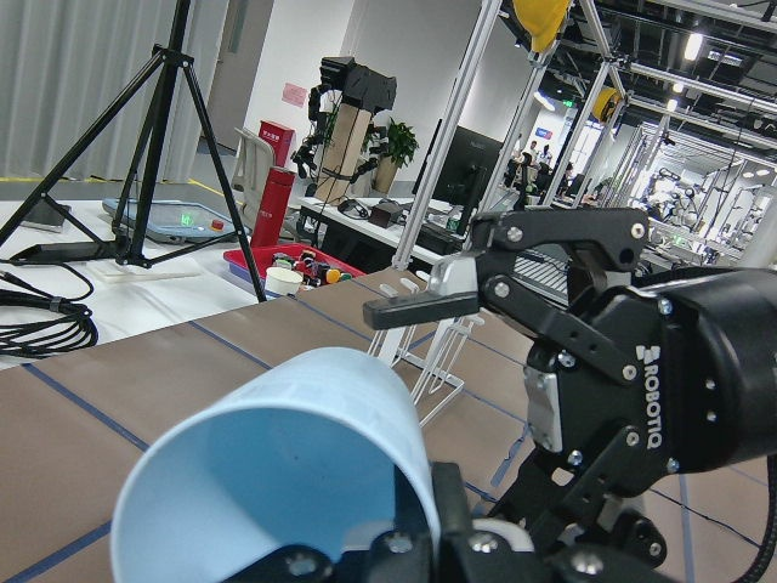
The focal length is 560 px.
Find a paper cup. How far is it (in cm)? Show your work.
Pixel: (282, 279)
Edges: (266, 277), (298, 286)
Span in pixels = √((298 − 266)² + (286 − 277)²) = 33 px
Actual span ≈ 6.3 cm
Depth = focal length × actual span ÷ span in pixels = 560 × 6.3 ÷ 33 = 106.9 cm
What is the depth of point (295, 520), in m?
0.18
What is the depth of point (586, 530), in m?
0.22
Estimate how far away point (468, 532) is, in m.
0.12
